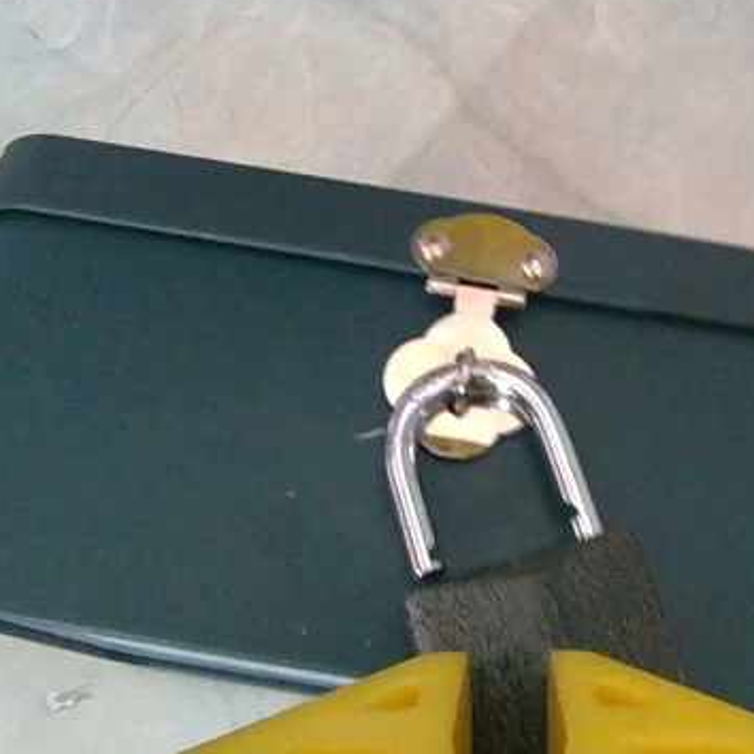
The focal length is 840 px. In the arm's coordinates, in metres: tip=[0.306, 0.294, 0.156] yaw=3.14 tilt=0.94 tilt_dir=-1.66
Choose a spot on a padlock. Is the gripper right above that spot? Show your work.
Padlock: at (546, 605)
Going straight down, the gripper lands at: (504, 703)
Error right in the image ≈ 0.005 m
Error up in the image ≈ 0.011 m
Image right, in the arm's axes = (cos(yaw), sin(yaw)) = (cos(3.14), sin(3.14)) = (-1.000, 0.002)
Image up, in the arm's axes = (-sin(yaw), cos(yaw)) = (-0.002, -1.000)
Move = error right * image right + error up * image up = 0.005 * (-1.000, 0.002) + 0.011 * (-0.002, -1.000) = (-0.005, -0.011) m
Goal = tip + move = (0.306, 0.294) + (-0.005, -0.011) = (0.301, 0.283) m
Length of the move = sqrt((-0.005)^2 + (-0.011)^2) = 0.012 m
Lined up (within 0.02 m)? 0.012 < 0.02, so yes
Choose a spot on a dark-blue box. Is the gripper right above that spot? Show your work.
Dark-blue box: at (143, 422)
Going straight down, the gripper lands at: (504, 703)
Error right in the image ≈ -0.051 m
Error up in the image ≈ 0.039 m
Image right, in the arm's axes = (cos(yaw), sin(yaw)) = (cos(3.14), sin(3.14)) = (-1.000, 0.002)
Image up, in the arm's axes = (-sin(yaw), cos(yaw)) = (-0.002, -1.000)
Move = error right * image right + error up * image up = -0.051 * (-1.000, 0.002) + 0.039 * (-0.002, -1.000) = (0.051, -0.039) m
Goal = tip + move = (0.306, 0.294) + (0.051, -0.039) = (0.357, 0.255) m
Length of the move = sqrt(0.051^2 + (-0.039)^2) = 0.064 m
Lined up (within 0.02 m)? 0.064 >= 0.02, so no
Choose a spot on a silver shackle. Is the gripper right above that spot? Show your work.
Silver shackle: at (546, 427)
Going straight down, the gripper lands at: (504, 703)
Error right in the image ≈ 0.007 m
Error up in the image ≈ 0.037 m
Image right, in the arm's axes = (cos(yaw), sin(yaw)) = (cos(3.14), sin(3.14)) = (-1.000, 0.002)
Image up, in the arm's axes = (-sin(yaw), cos(yaw)) = (-0.002, -1.000)
Move = error right * image right + error up * image up = 0.007 * (-1.000, 0.002) + 0.037 * (-0.002, -1.000) = (-0.007, -0.037) m
Goal = tip + move = (0.306, 0.294) + (-0.007, -0.037) = (0.299, 0.257) m
Length of the move = sqrt((-0.007)^2 + (-0.037)^2) = 0.038 m
Lined up (within 0.02 m)? 0.038 >= 0.02, so no
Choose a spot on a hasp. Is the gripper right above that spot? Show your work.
Hasp: at (486, 258)
Going straight down, the gripper lands at: (504, 703)
Error right in the image ≈ -0.002 m
Error up in the image ≈ 0.064 m
Image right, in the arm's axes = (cos(yaw), sin(yaw)) = (cos(3.14), sin(3.14)) = (-1.000, 0.002)
Image up, in the arm's axes = (-sin(yaw), cos(yaw)) = (-0.002, -1.000)
Move = error right * image right + error up * image up = -0.002 * (-1.000, 0.002) + 0.064 * (-0.002, -1.000) = (0.002, -0.064) m
Goal = tip + move = (0.306, 0.294) + (0.002, -0.064) = (0.308, 0.230) m
Length of the move = sqrt(0.002^2 + (-0.064)^2) = 0.064 m
Lined up (within 0.02 m)? 0.064 >= 0.02, so no
